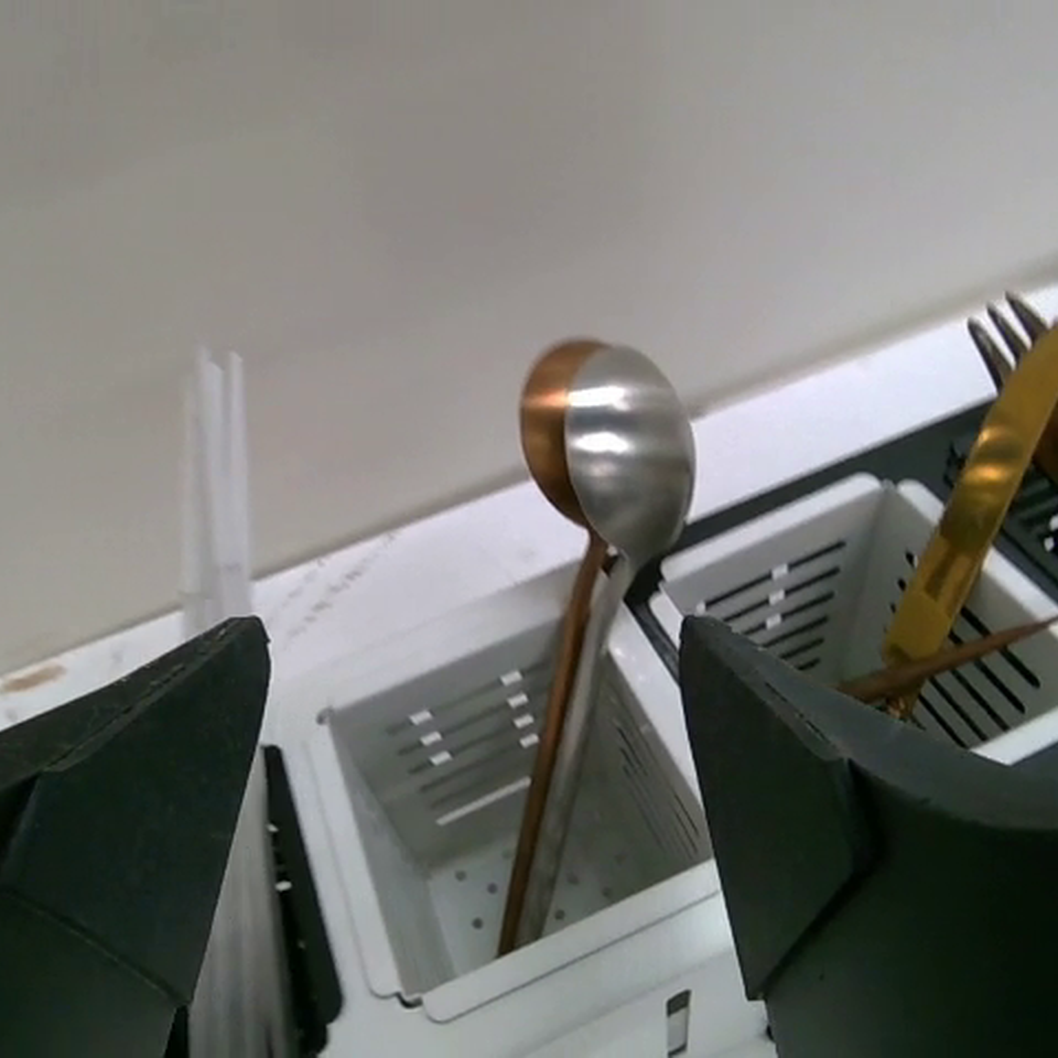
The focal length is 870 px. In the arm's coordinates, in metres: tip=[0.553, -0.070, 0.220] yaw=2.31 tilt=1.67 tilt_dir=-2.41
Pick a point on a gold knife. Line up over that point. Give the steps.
Gold knife: at (1006, 441)
Spot straight below the gripper: (554, 915)
Error right in the picture ≈ 0.127 m
Error up in the picture ≈ 0.072 m
Picture right, in the arm's axes = (cos(yaw), sin(yaw)) = (cos(2.31), sin(2.31)) = (-0.674, 0.739)
Picture up, in the arm's axes = (-sin(yaw), cos(yaw)) = (-0.739, -0.674)
Move = error right × picture right + error up × picture up = 0.127 × (-0.674, 0.739) + 0.072 × (-0.739, -0.674) = (-0.139, 0.045) m
New position = tip + move = (0.553, -0.070) + (-0.139, 0.045) = (0.414, -0.025) m
Length of the move = √((-0.139)² + 0.045²) = 0.146 m
Lined up already (within 0.02 m)? 0.146 ≥ 0.02, so no
